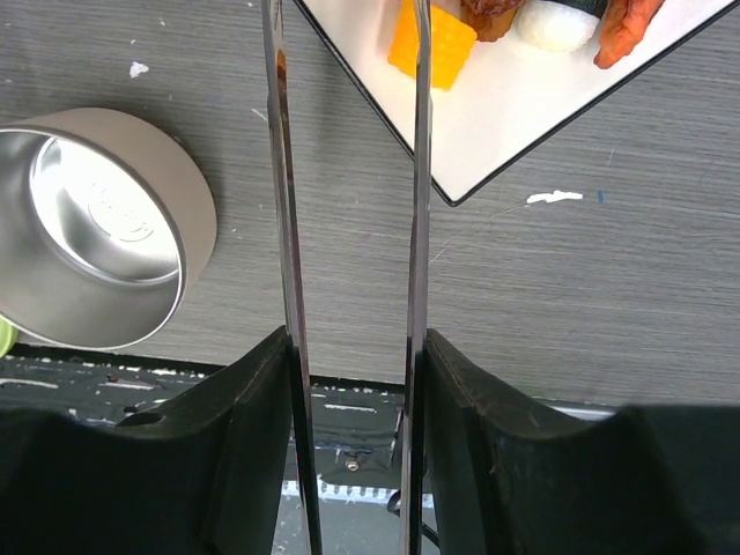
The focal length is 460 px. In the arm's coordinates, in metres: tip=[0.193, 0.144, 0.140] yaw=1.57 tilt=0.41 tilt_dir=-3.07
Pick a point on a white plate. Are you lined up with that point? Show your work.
White plate: at (515, 93)
Going straight down, the gripper lands at: (368, 213)
Offset right in the picture ≈ 0.071 m
Offset up in the picture ≈ 0.067 m
Picture right, in the arm's axes = (cos(yaw), sin(yaw)) = (cos(1.57), sin(1.57)) = (0.001, 1.000)
Picture up, in the arm's axes = (-sin(yaw), cos(yaw)) = (-1.000, 0.001)
Move = offset right * picture right + offset up * picture up = 0.071 * (0.001, 1.000) + 0.067 * (-1.000, 0.001) = (-0.067, 0.071) m
New position = tip + move = (0.193, 0.144) + (-0.067, 0.071) = (0.126, 0.215) m
Distance to move = sqrt((-0.067)^2 + 0.071^2) = 0.098 m
Lined up (within 0.02 m)? 0.098 >= 0.02, so no
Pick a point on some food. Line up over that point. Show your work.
Food: at (559, 26)
Going straight down, the gripper lands at: (368, 213)
Offset right in the picture ≈ 0.080 m
Offset up in the picture ≈ 0.094 m
Picture right, in the arm's axes = (cos(yaw), sin(yaw)) = (cos(1.57), sin(1.57)) = (0.001, 1.000)
Picture up, in the arm's axes = (-sin(yaw), cos(yaw)) = (-1.000, 0.001)
Move = offset right * picture right + offset up * picture up = 0.080 * (0.001, 1.000) + 0.094 * (-1.000, 0.001) = (-0.094, 0.080) m
New position = tip + move = (0.193, 0.144) + (-0.094, 0.080) = (0.099, 0.224) m
Distance to move = sqrt((-0.094)^2 + 0.080^2) = 0.123 m
Lined up to begin with (within 0.02 m)? 0.123 >= 0.02, so no
